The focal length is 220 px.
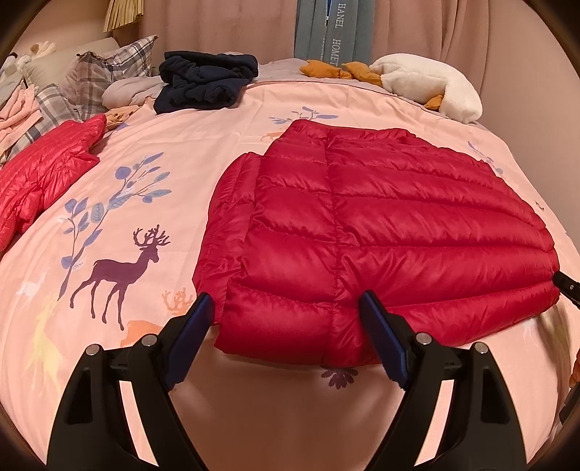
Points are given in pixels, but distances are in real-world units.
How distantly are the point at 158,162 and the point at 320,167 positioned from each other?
0.283 meters

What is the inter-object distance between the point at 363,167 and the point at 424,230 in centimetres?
6.4

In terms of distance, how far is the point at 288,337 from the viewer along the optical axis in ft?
0.326

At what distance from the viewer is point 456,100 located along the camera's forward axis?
0.498m

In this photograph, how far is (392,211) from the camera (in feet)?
0.410

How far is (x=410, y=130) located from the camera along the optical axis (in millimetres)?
484

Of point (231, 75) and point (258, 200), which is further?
point (231, 75)

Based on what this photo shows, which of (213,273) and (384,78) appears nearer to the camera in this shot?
(213,273)

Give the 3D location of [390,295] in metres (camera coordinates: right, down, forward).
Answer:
(0.055, 0.032, 0.107)

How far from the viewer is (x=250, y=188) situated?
162 mm

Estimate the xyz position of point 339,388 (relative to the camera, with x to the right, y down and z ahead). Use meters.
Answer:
(0.032, 0.094, 0.111)

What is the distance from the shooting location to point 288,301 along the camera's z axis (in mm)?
106

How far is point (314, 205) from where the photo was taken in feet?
0.434

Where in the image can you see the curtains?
(224, 25)

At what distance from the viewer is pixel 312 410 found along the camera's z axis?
10.1 cm

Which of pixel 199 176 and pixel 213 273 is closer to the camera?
pixel 213 273

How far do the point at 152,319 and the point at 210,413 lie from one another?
0.255 feet

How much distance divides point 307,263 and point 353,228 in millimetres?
34

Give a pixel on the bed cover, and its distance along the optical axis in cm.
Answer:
(152,152), 33.0 cm
